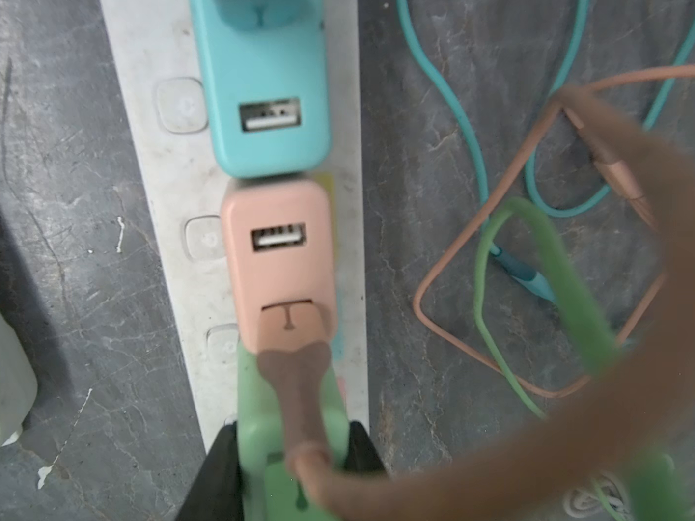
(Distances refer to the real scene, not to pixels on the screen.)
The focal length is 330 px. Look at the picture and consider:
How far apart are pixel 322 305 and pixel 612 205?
19.3cm

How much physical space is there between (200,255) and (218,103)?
2.59 inches

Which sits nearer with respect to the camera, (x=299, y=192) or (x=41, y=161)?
(x=299, y=192)

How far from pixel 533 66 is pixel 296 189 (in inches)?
5.78

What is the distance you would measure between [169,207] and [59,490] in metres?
0.173

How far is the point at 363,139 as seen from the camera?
5.87 inches

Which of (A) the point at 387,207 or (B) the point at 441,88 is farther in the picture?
(A) the point at 387,207

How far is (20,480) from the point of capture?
0.149m

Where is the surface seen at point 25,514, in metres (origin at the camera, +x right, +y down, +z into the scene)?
(-0.176, 0.131, 0.156)

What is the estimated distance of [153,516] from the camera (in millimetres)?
181

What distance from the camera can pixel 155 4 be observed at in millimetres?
86

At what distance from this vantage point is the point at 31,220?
4.55 inches

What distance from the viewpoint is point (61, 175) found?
114 millimetres

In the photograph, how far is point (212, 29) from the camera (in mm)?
56

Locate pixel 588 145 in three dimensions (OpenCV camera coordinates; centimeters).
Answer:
(11.7, -5.4, 18.6)

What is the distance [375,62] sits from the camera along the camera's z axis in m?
0.140

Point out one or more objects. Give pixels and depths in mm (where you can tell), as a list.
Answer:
- pink adapter (277, 274): 76 mm
- green plug (267, 499)
- white strip (134, 61): 89 mm

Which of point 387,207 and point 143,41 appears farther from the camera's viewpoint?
point 387,207
